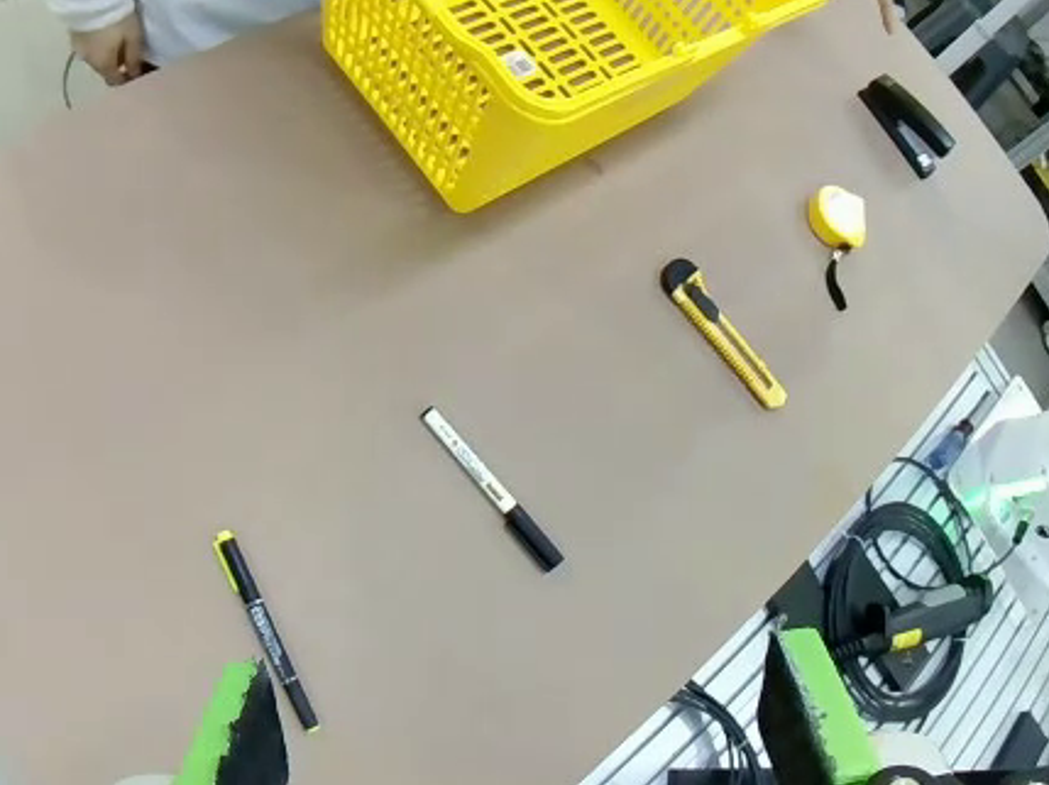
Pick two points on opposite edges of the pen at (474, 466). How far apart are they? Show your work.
Physical size ~ 13.5 cm
Opposite edges: (430, 410), (555, 566)
Apparent size = sqrt((555 - 430)**2 + (566 - 410)**2) = 200 px
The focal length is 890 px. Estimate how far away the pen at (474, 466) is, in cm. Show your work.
Distance = focal length * physical size / apparent size = 890 * 13.5 / 200 = 60.1 cm
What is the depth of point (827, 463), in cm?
69.0
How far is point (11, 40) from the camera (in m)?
1.548
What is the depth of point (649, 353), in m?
0.670
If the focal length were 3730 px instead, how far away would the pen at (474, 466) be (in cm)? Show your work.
Distance = focal length * physical size / apparent size = 3730 * 13.5 / 200 = 251.8 cm
